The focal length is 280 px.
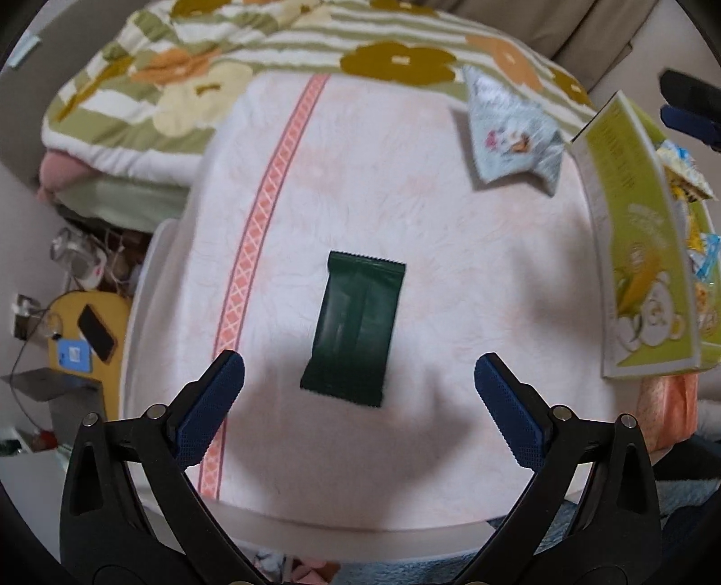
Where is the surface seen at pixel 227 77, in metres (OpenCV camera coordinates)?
(-0.294, -0.437, 0.439)

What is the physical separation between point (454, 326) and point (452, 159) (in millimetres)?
148

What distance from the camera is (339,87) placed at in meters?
0.24

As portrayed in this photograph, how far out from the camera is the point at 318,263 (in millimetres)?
187

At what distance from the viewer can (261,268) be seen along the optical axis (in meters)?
0.18

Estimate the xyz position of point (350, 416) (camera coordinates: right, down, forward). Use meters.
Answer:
(-0.007, 0.091, 0.162)

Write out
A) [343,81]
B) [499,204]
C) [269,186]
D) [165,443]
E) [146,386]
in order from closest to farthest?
[165,443] → [146,386] → [269,186] → [499,204] → [343,81]

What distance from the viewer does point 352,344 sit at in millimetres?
171

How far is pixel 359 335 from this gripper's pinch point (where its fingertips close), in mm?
43

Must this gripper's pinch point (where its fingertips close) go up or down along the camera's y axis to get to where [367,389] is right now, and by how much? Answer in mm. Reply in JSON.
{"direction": "down", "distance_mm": 38}

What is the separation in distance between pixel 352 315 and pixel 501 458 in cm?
16.6

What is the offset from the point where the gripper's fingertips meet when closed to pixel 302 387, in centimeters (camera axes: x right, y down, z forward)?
(-3.7, 3.6, 3.3)

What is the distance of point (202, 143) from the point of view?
0.38 meters

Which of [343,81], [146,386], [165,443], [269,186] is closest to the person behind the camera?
[165,443]

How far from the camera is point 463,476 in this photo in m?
0.16

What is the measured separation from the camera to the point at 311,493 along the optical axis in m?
0.14

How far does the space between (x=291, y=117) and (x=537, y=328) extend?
28.6cm

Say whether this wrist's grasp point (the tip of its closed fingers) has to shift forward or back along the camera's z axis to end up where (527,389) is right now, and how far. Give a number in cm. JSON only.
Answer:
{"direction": "back", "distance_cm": 5.4}

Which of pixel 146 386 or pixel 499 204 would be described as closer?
pixel 146 386

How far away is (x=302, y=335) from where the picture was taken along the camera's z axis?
173 millimetres

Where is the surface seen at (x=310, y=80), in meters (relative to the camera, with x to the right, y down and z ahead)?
(-0.054, -0.210, 0.240)

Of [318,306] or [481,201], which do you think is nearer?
[318,306]

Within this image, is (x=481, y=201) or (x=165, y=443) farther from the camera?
(x=481, y=201)

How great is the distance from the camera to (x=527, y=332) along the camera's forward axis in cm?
19.4

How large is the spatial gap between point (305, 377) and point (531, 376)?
176 millimetres

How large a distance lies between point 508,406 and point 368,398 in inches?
4.13

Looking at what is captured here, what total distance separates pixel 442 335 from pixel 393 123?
193 mm
